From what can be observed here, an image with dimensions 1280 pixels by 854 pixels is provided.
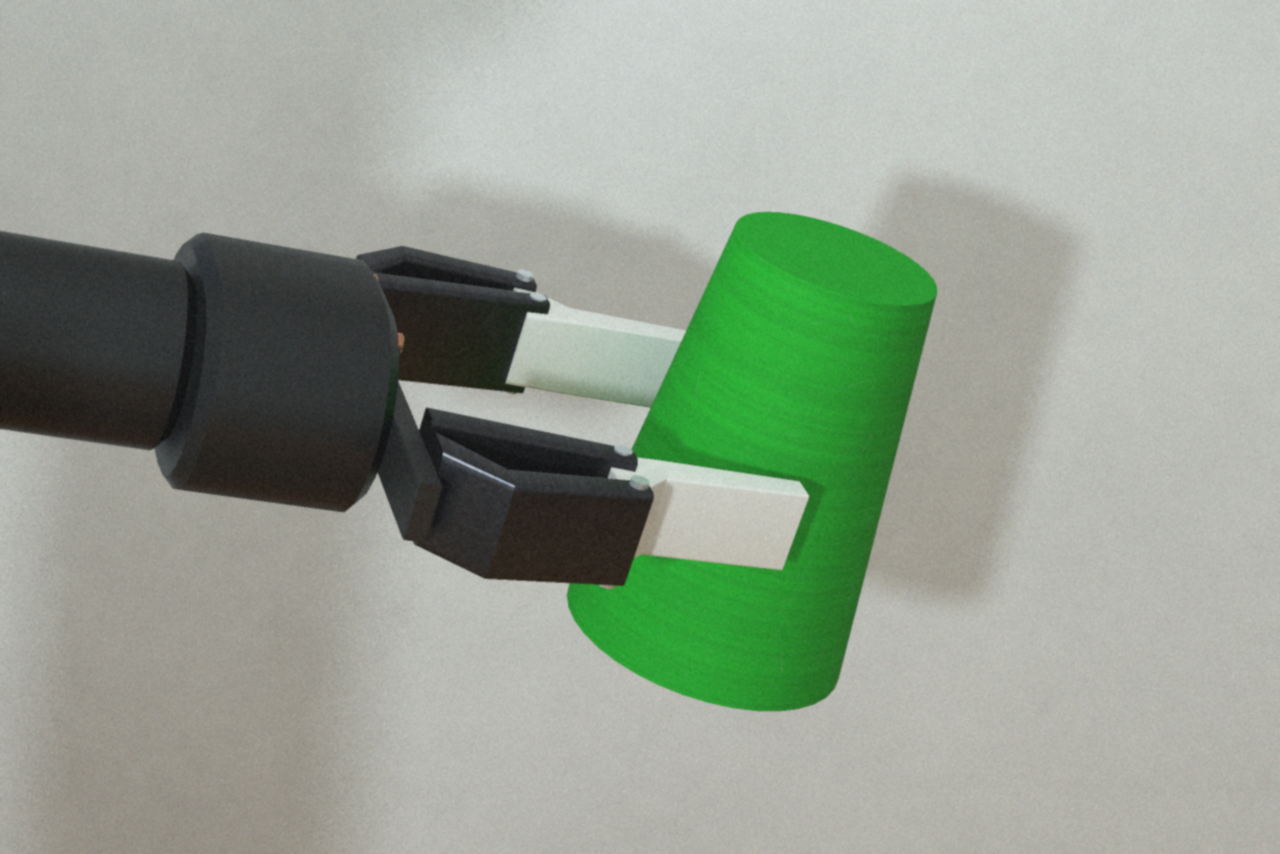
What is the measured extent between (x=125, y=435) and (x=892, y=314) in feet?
0.614

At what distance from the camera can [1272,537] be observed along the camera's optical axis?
0.934m

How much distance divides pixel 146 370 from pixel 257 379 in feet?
0.086

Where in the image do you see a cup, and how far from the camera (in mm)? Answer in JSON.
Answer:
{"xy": [786, 407], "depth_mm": 642}

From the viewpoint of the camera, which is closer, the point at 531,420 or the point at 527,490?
the point at 527,490

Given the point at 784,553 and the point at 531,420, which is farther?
the point at 531,420

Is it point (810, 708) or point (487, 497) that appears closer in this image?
point (487, 497)

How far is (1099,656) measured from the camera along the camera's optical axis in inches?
37.46

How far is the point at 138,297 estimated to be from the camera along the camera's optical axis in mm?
599

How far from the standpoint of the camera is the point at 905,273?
2.174ft

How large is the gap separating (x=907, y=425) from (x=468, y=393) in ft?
0.506

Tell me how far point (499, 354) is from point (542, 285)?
0.665ft

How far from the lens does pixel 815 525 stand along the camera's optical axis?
0.654 meters

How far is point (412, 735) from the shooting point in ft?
3.142

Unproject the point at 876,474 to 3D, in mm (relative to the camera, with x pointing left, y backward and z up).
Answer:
(-60, -661, -12)

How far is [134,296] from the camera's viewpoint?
598 mm

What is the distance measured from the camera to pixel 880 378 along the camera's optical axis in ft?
2.118

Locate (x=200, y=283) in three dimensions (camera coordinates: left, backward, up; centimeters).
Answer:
(10.3, -60.7, 3.3)
